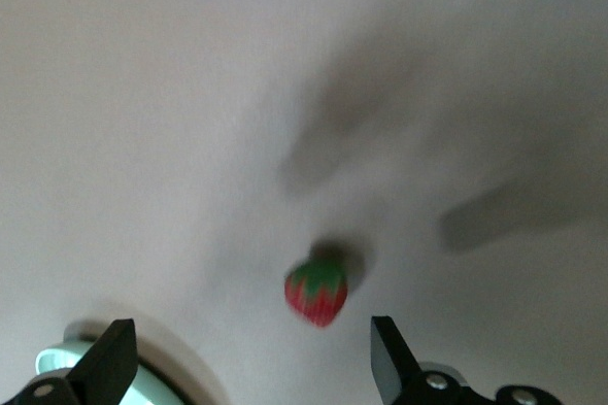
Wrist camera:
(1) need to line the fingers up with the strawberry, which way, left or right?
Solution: right
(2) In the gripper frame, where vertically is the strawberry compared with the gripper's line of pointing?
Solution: 1.0 centimeters up
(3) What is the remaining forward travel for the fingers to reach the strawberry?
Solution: 1.7 centimeters
